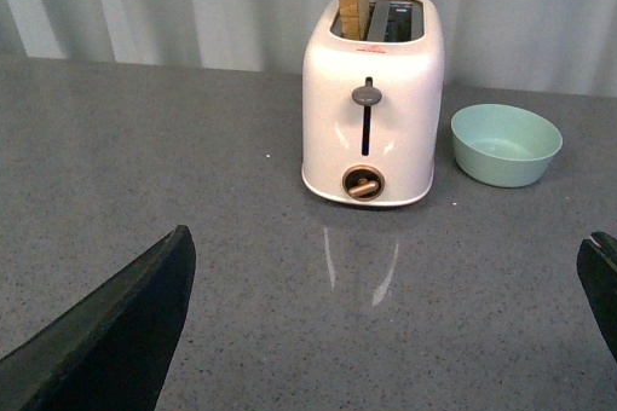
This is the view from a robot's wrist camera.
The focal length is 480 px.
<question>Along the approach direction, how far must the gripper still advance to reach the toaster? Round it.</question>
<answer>About 11 inches</answer>
